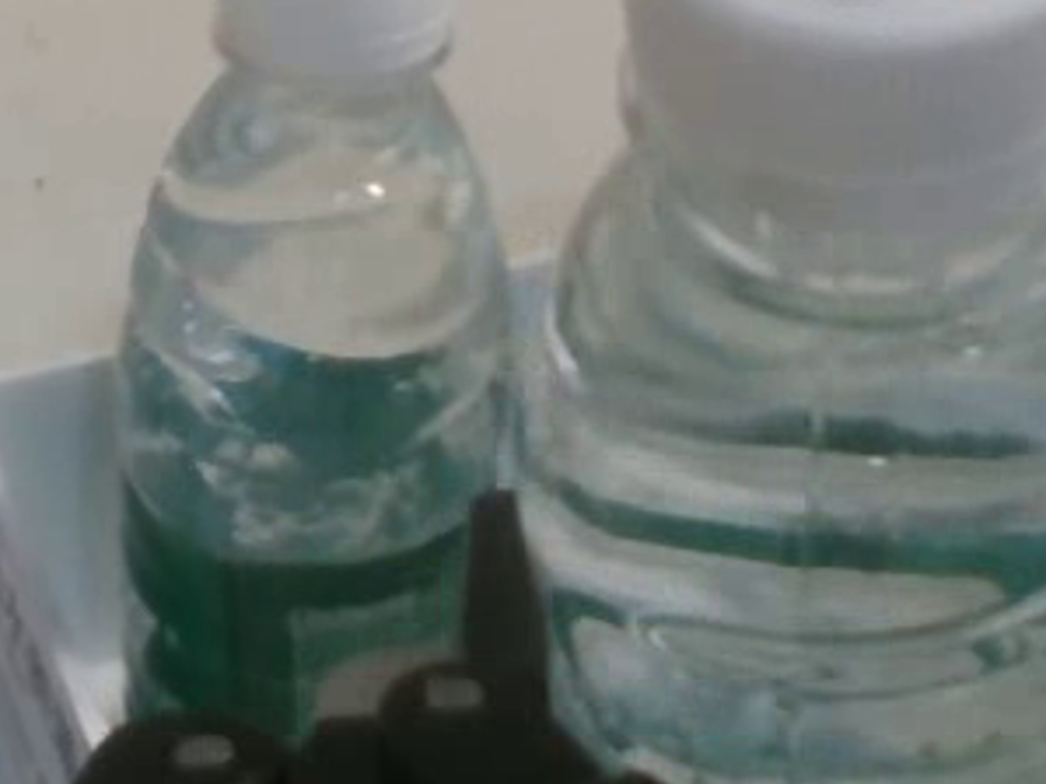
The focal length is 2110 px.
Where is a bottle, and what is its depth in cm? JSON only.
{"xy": [313, 379], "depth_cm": 29.6}
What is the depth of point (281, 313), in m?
0.293
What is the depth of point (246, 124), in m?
0.287
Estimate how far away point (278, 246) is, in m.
0.290
